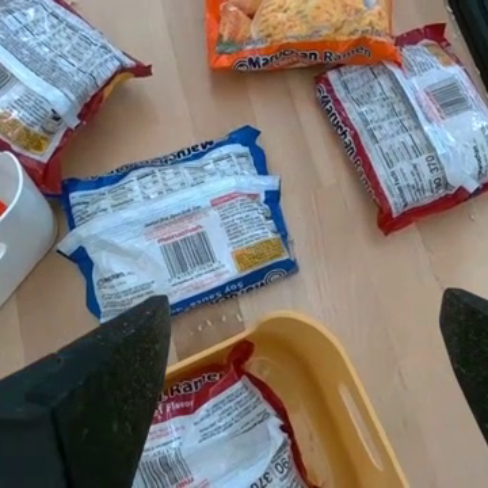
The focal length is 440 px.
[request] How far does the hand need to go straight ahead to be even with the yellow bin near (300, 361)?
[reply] 13.4 cm
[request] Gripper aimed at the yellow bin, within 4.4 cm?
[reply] no
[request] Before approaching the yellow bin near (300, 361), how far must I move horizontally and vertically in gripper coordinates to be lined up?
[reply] right by 1.3 cm / down by 10.9 cm
